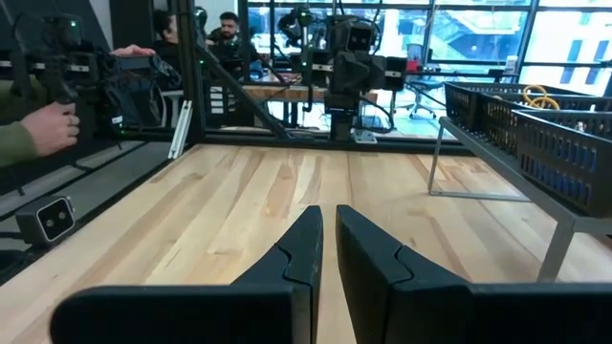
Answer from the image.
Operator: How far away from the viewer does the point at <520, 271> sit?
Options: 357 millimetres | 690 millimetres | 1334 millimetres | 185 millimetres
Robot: 357 millimetres
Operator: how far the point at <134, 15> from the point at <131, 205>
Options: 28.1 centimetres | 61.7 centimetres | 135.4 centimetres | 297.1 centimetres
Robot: 297.1 centimetres
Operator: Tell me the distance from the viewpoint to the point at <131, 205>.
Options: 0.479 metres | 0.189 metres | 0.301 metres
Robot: 0.479 metres
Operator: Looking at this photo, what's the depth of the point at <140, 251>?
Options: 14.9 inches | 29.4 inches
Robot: 14.9 inches
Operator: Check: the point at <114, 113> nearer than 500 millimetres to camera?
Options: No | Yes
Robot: No
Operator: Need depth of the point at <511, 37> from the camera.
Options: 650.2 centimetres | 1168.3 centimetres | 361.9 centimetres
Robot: 361.9 centimetres
